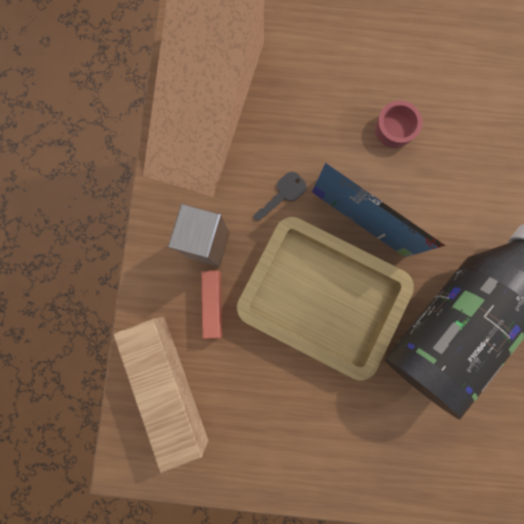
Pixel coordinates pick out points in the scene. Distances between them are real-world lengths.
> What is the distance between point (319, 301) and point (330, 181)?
~9 cm.
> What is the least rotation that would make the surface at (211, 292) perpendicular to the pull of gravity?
~1°.
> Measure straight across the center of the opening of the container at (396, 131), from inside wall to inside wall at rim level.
~3 cm.
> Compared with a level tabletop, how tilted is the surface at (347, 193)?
~90°.
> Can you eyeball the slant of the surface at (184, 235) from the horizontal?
~0°.
